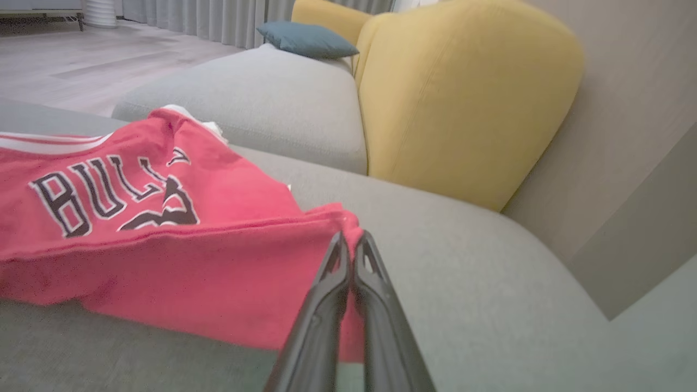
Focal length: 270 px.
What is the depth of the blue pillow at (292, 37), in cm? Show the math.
True size ≈ 59.9 cm
Edge pixels: (257, 30), (357, 50)
Size in the image = √((357 - 257)² + (50 - 30)²) = 102 px
Depth = focal length · true size / size in the image = 270 · 59.9 / 102 = 158.6 cm
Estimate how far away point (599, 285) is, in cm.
47.4
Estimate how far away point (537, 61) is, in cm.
43.1
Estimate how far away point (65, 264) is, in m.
0.142
